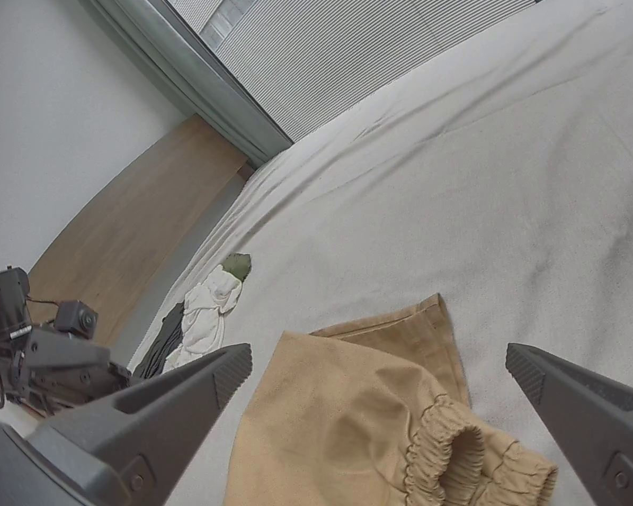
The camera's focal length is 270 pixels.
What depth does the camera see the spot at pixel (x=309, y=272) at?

Approx. 0.419 m

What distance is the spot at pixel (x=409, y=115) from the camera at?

Approx. 0.519 m

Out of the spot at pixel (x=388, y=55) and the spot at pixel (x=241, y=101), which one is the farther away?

The spot at pixel (x=241, y=101)

